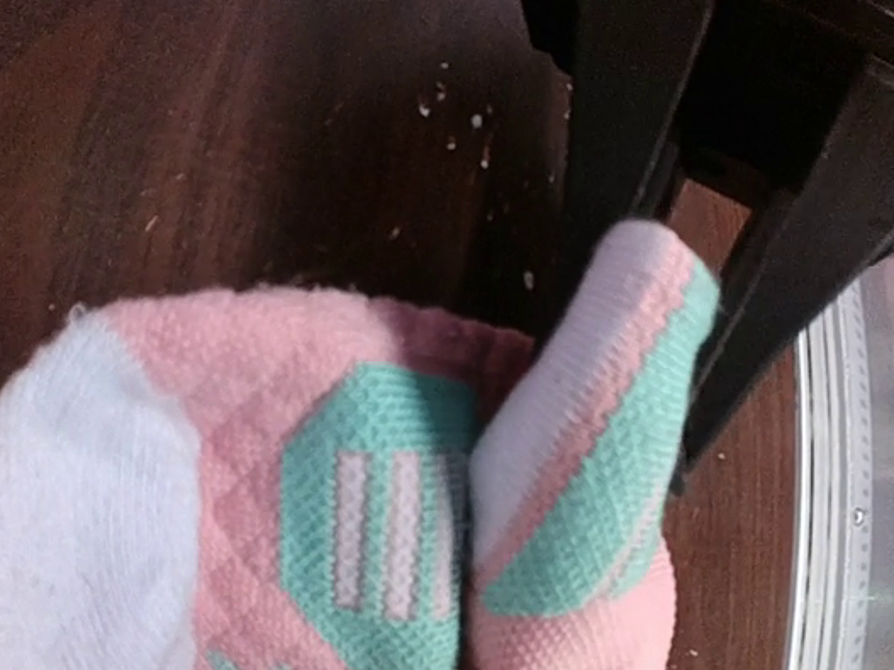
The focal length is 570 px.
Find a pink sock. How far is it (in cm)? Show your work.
Position in the image: (570, 606)
Edge pixels: (471, 499), (658, 524)
Size in pixels = sqrt((658 - 471)^2 + (524 - 499)^2) = 189 px
Real size ≈ 2.6 cm
Depth = focal length * real size / size in pixels = 570 * 2.6 / 189 = 7.8 cm
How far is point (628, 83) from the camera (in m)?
0.067
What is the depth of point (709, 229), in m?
0.194
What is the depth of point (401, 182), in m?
0.106
